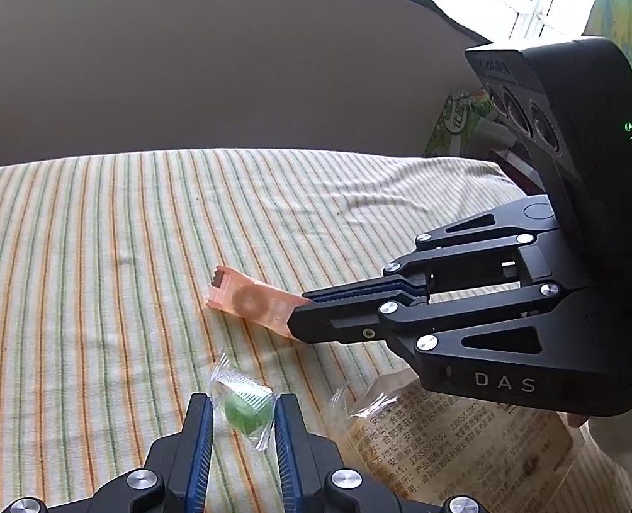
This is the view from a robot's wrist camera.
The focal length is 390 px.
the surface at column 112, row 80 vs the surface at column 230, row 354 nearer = The surface at column 230, row 354.
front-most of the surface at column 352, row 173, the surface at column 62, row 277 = The surface at column 62, row 277.
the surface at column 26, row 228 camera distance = 6.8 inches.
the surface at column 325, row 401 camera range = 6.2 inches.
